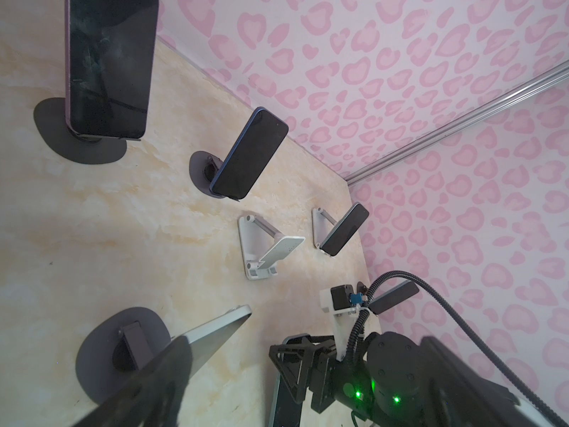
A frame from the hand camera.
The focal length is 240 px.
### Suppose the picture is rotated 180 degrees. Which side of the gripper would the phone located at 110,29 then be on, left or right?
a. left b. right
b. right

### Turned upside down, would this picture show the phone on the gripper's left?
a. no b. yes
a. no

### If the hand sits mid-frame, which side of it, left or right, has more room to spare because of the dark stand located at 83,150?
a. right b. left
a. right

